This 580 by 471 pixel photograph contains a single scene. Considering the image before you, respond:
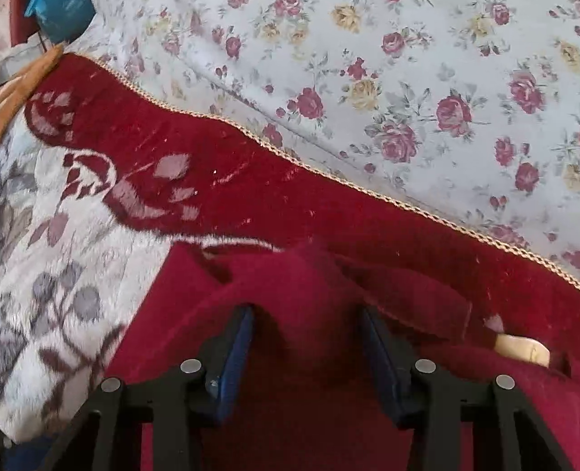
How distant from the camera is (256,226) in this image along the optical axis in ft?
0.601

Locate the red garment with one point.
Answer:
(298,419)

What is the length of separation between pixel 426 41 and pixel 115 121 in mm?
331

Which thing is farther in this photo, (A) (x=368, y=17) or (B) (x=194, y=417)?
(A) (x=368, y=17)

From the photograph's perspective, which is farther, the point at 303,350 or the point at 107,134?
the point at 107,134

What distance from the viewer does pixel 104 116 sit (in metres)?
0.267

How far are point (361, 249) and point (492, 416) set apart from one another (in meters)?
0.129

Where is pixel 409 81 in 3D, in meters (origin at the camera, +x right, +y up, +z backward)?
(0.080, 0.105, -0.155)

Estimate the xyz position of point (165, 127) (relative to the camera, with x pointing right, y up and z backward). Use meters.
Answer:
(-0.134, 0.116, -0.261)

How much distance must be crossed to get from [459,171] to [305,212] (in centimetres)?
11.4

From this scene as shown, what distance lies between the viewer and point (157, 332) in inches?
4.56

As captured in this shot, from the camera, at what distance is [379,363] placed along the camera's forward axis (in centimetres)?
8.4

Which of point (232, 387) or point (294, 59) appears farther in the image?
point (294, 59)

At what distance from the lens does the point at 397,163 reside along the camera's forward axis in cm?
18.8

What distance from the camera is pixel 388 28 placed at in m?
0.145

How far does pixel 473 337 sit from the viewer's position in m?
0.121

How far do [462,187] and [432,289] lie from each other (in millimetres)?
89

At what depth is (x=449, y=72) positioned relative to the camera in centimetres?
13.8
